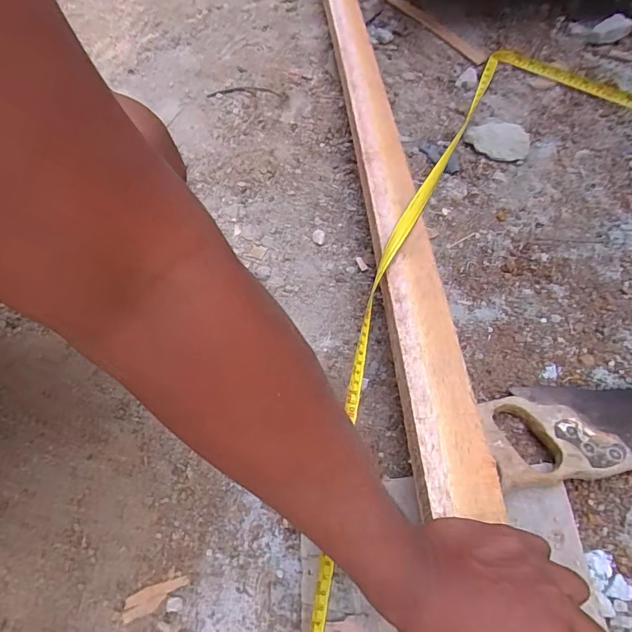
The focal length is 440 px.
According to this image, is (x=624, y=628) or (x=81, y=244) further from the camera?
(x=624, y=628)

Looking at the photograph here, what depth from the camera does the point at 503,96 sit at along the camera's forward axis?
76.2 cm

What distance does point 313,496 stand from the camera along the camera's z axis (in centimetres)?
21.9

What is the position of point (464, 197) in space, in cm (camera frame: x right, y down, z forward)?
(21.8, -17.4, 65.3)

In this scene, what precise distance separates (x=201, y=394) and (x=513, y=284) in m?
0.482

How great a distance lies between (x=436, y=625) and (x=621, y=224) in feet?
1.892

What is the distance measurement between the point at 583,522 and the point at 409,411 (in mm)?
196

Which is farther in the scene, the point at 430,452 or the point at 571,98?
the point at 571,98

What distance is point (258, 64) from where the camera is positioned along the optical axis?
881 mm

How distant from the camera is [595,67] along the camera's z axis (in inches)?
30.43

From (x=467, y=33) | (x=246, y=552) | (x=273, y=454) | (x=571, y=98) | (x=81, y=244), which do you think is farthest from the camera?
(x=467, y=33)

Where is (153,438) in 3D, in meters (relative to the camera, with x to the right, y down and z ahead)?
(-0.170, 0.128, 0.465)

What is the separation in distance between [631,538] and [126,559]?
457 millimetres

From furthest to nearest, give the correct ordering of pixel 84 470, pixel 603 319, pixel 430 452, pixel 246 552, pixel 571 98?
pixel 571 98 > pixel 603 319 > pixel 84 470 > pixel 246 552 > pixel 430 452

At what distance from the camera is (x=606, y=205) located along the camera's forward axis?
0.626 metres

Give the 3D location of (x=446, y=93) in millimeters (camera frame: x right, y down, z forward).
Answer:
(227, -388, 774)

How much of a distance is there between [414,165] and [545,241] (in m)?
0.228

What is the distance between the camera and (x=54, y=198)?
0.430ft

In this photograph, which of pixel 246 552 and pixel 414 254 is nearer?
pixel 246 552

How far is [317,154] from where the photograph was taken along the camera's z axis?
718mm

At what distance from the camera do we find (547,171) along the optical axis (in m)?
0.661

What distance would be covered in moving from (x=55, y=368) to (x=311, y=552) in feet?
1.197

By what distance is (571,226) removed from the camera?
604mm
